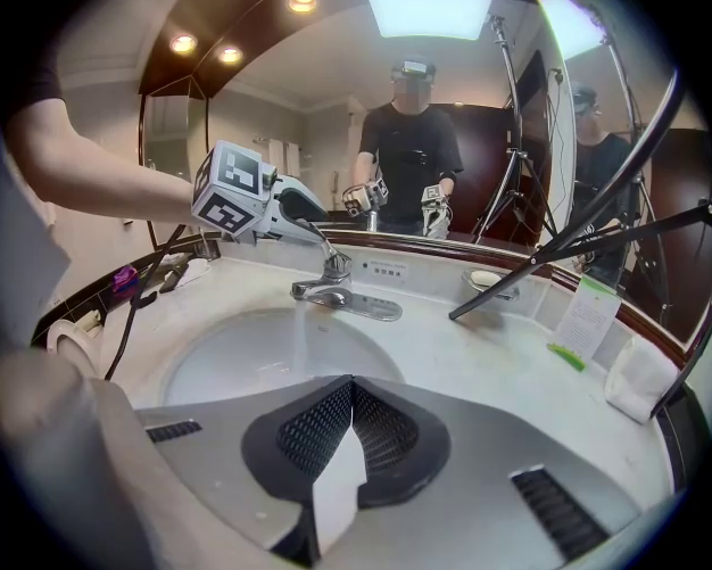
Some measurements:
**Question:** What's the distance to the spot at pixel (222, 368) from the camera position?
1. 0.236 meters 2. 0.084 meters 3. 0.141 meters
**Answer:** 1.

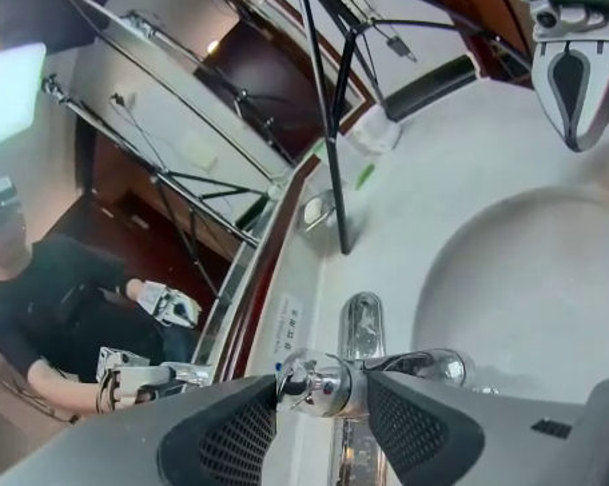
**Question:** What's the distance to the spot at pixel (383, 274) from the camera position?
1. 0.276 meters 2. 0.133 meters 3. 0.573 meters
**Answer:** 1.

